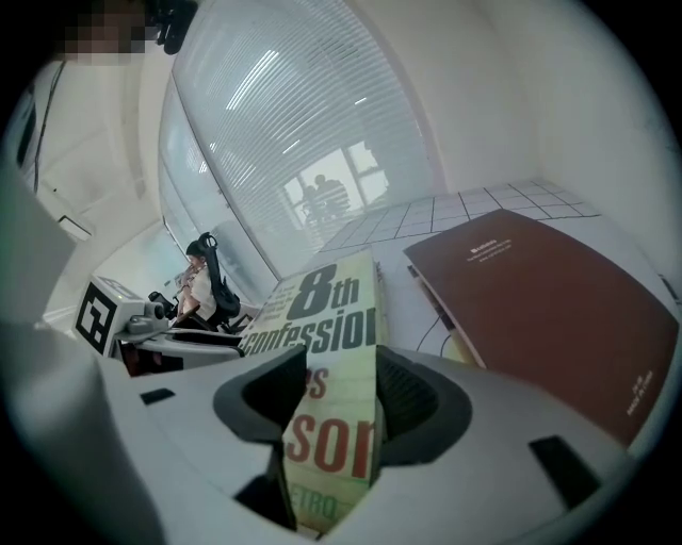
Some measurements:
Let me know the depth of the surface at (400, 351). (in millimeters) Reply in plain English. Looks like 78 mm.
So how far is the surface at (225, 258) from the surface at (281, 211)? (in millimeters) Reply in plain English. It's about 1177 mm.
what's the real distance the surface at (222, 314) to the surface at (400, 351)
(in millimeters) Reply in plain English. About 1649 mm.
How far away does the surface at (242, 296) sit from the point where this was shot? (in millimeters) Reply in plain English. 1936 mm from the camera.
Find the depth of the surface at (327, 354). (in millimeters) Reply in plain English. Roughly 103 mm from the viewpoint.
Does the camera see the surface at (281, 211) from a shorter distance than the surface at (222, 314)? yes
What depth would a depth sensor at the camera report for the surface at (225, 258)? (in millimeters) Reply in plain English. Depth: 1442 mm.
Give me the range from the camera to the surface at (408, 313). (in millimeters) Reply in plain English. I'd say 148 mm.
